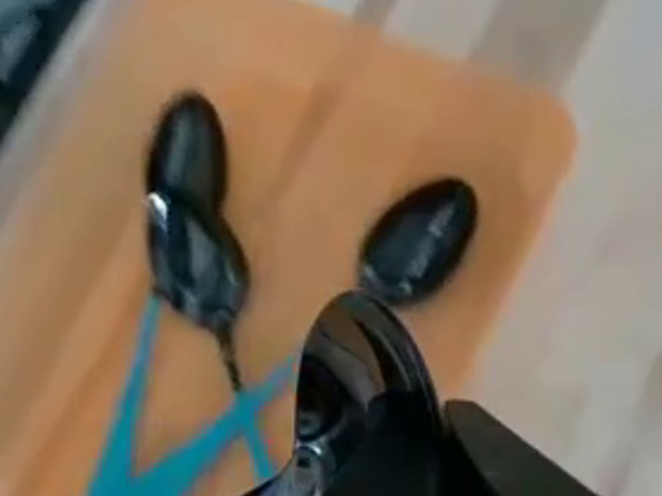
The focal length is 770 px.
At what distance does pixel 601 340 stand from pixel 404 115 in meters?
0.135

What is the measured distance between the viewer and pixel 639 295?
1.060 feet

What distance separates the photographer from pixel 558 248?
0.334m

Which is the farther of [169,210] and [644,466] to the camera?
[169,210]

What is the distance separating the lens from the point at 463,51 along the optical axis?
36.3 cm

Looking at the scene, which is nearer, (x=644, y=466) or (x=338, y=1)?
(x=644, y=466)

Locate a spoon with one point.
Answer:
[347,383]

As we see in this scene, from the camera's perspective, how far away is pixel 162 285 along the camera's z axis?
0.349 m

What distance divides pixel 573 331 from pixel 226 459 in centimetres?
16.1

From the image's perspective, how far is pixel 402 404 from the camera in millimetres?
101

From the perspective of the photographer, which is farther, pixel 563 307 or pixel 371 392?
pixel 563 307

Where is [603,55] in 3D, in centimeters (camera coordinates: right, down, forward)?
(12.4, -8.7, 35.1)

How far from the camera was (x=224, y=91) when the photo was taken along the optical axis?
0.378m

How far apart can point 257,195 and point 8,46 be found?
0.149m

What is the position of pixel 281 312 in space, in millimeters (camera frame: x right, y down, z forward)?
(-22, 29, 348)

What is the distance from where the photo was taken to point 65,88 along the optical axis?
394 millimetres

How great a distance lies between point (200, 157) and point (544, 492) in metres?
0.287

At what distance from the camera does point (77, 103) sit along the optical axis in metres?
0.390
